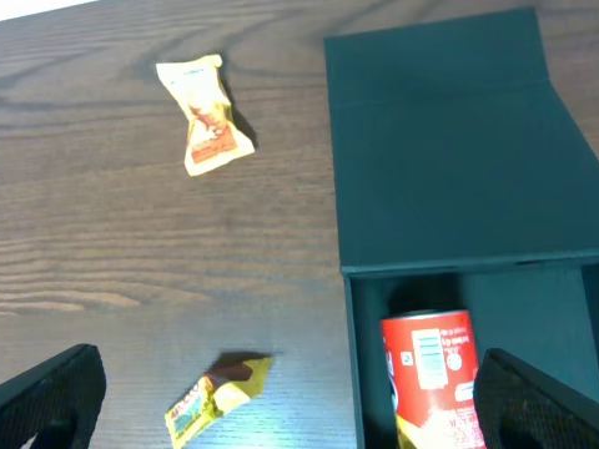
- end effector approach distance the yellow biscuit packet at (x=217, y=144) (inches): 11.9
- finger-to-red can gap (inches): 8.4
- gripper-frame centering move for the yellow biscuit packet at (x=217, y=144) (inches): left: 2.5, down: 1.0
